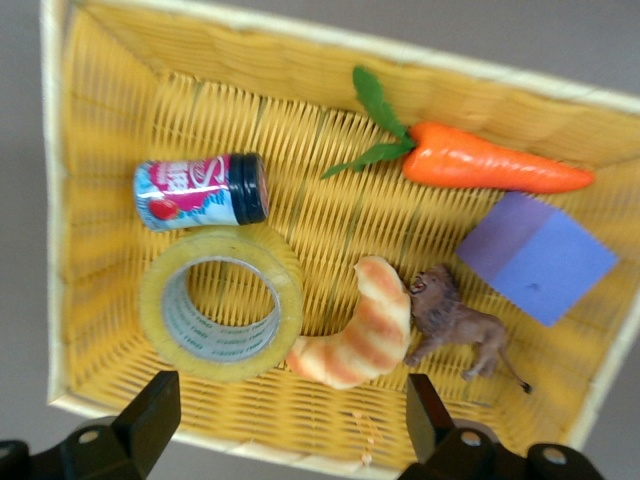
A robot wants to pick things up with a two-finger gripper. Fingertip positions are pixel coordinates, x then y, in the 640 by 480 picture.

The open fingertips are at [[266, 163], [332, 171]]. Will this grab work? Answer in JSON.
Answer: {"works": false, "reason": "finger_hits_object"}

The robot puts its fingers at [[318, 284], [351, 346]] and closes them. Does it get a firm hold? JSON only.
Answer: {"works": false, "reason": "finger_hits_object"}

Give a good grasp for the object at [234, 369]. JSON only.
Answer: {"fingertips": [[256, 282], [287, 225]]}

